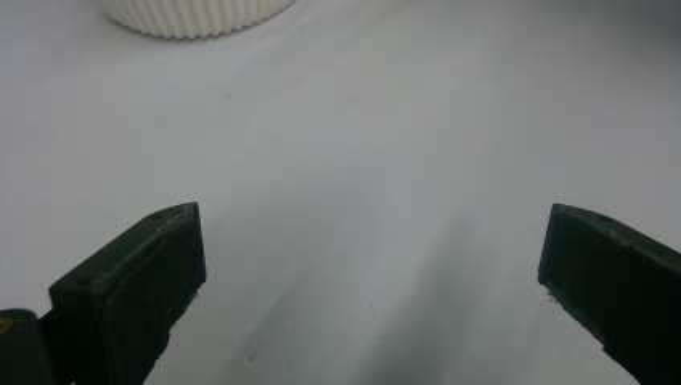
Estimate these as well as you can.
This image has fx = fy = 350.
**If you measured straight from the spot at (566,82) to the spot at (421,284) with a ruler, what would you get (mm)? A rough figure will do. Just the number.**
169

**How much distance separates the camera from the spot at (421,284) (mm)? A rough figure will do. Just the number.**
136

**How far off is the spot at (305,154) from the spot at (214,215) (mm)? A rough figure will do. Just the number.**
51

**So which is further, the spot at (74,124) or the spot at (585,340)?**
spot at (74,124)

**Am I right that the spot at (566,82) is closer to the camera than the spot at (52,177), or not? (yes/no)**
No.

**How far is the spot at (214,215) from where the picture was taken (mm)? A rough figure will do. Just the number.**
147

**Find the real distance, not the image one, between the spot at (52,177) and the spot at (74,124). Report lengths in mm. A rough figure will do. Just the number.**
32

